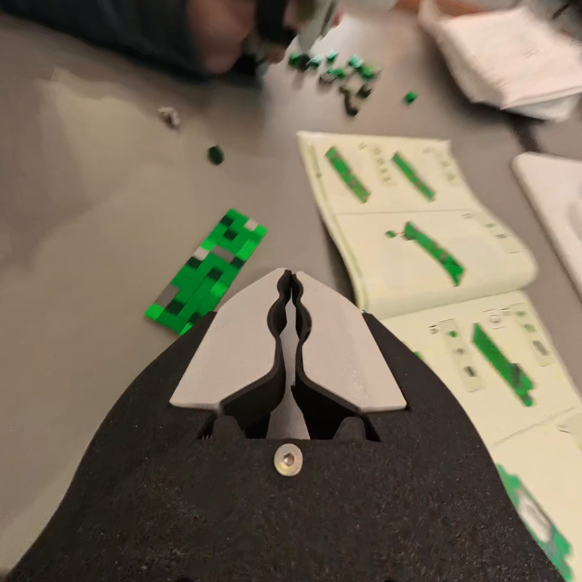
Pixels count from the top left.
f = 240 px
Give me the direct distance from point (x=207, y=244) to the green plate assembly seen at (x=206, y=271). No need to be exact. Tell me briefly. Close to 2 centimeters.
In terms of distance from the camera, by what margin does point (x=130, y=204) exceed point (x=39, y=411)? No need to be exact. Answer in a sentence. Point (x=130, y=204) is 5 centimeters farther back.
What's the spatial distance between point (x=157, y=326) and point (x=573, y=352)? No need to be exact. Tell me briefly. Looks like 35 centimeters.
In three-dimensional space, how far apart are point (x=474, y=112) and point (x=39, y=411)? No need to be exact. Tell me briefly. Straight line: 53 centimeters.
Which one's nearer, point (x=474, y=112) or point (x=207, y=244)? Answer in a sentence. Point (x=207, y=244) is the nearer one.
What's the distance to the green plate assembly seen at (x=206, y=271) from the camera position? No need to be exact. Answer in a sentence. It's 17 centimeters away.
Estimate how far point (x=518, y=377) lies from point (x=130, y=204) in the physical scene. No need to be exact. Tell me briefly. Approximately 33 centimeters.
